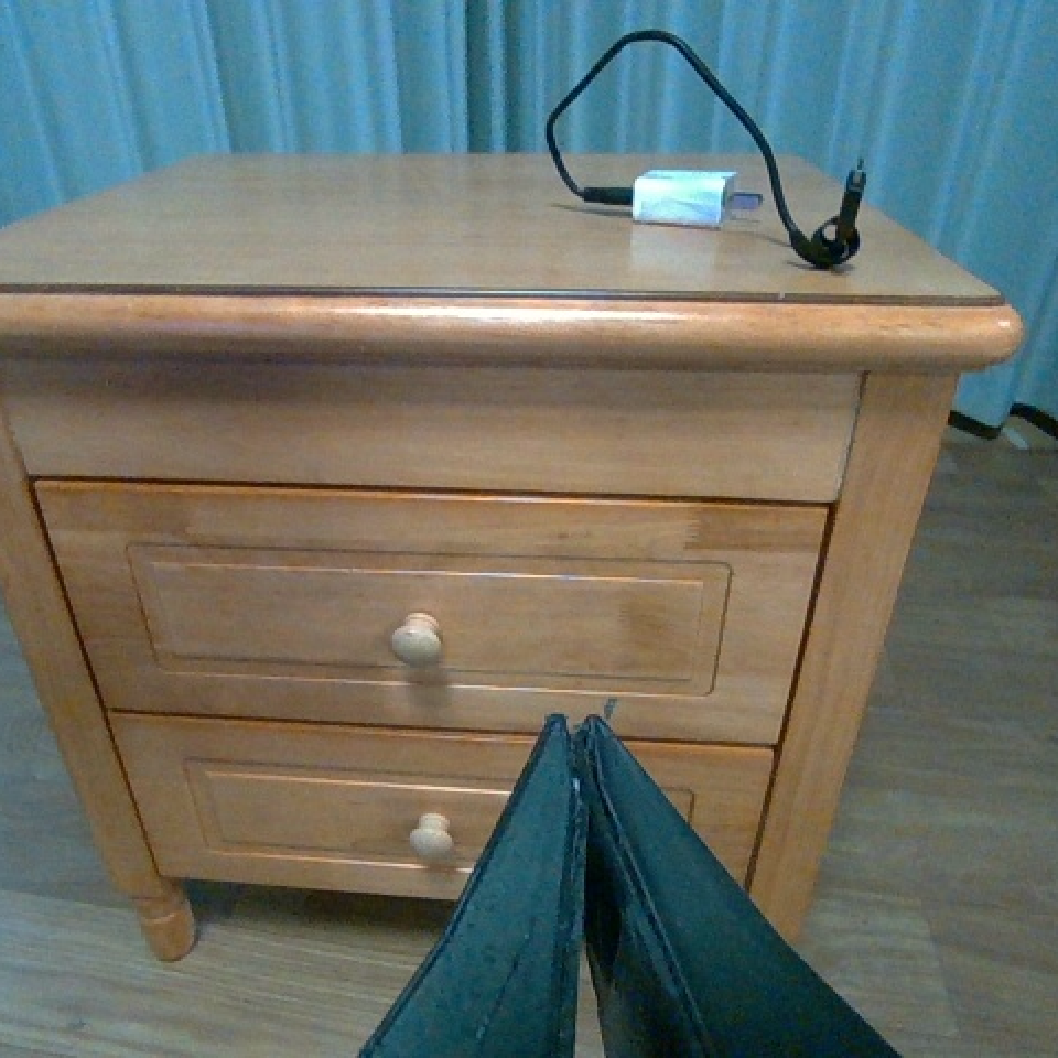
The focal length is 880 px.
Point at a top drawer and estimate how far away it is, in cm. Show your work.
Pixel: (737, 435)
Opposite edges: (10, 418), (848, 438)
Size in the image = sqrt((848 - 10)^2 + (438 - 418)^2) = 838 px
Physical size: about 36.7 cm
Depth = focal length * physical size / size in the image = 880 * 36.7 / 838 = 38.5 cm
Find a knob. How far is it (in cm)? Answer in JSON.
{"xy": [419, 633], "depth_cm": 41.5}
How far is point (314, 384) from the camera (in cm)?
37.0
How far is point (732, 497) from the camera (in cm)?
38.0
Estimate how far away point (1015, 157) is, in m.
1.190
